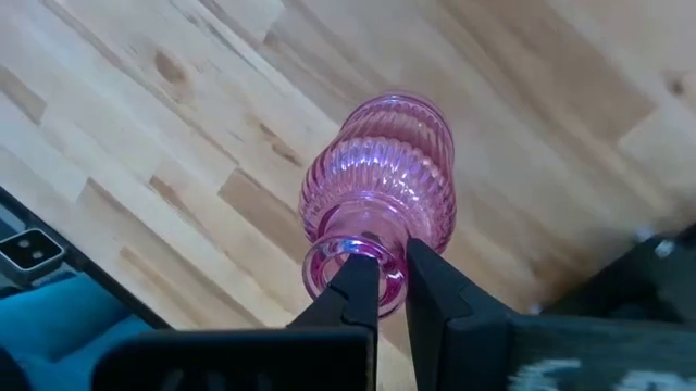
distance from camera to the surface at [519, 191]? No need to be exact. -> It's 28 centimetres away.
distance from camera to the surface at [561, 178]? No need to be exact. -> It's 27 centimetres away.
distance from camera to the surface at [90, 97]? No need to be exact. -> It's 34 centimetres away.
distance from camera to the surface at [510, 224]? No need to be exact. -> It's 29 centimetres away.
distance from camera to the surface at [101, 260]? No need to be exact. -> It's 40 centimetres away.
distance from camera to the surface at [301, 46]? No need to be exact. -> It's 28 centimetres away.
